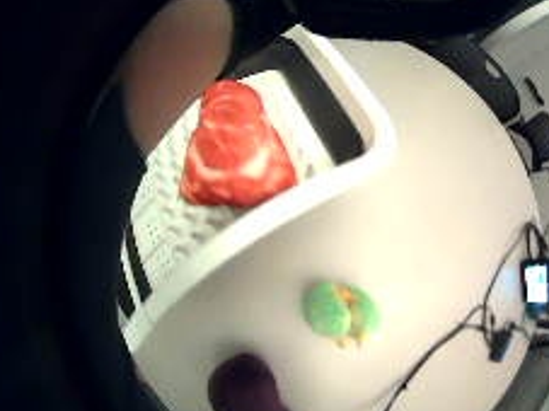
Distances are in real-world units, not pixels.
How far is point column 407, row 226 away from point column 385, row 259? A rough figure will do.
about 7 cm
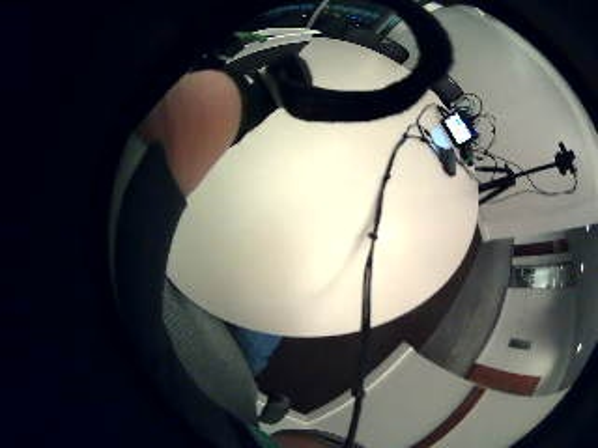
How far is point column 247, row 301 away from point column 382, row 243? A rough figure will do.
about 23 cm
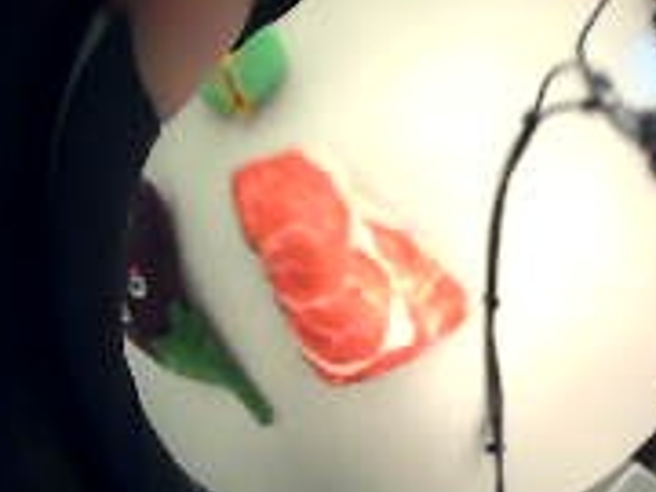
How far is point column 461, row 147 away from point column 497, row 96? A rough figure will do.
about 6 cm
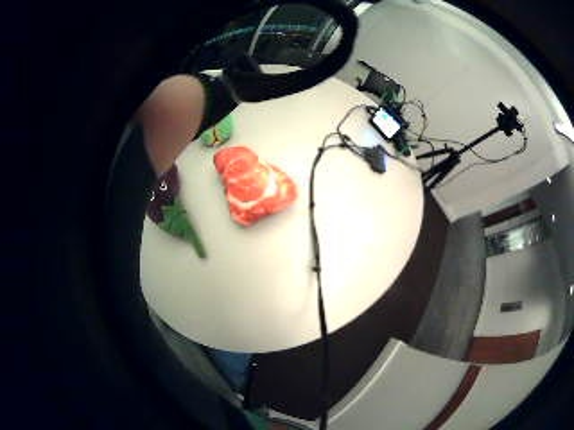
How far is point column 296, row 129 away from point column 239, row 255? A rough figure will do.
about 31 cm
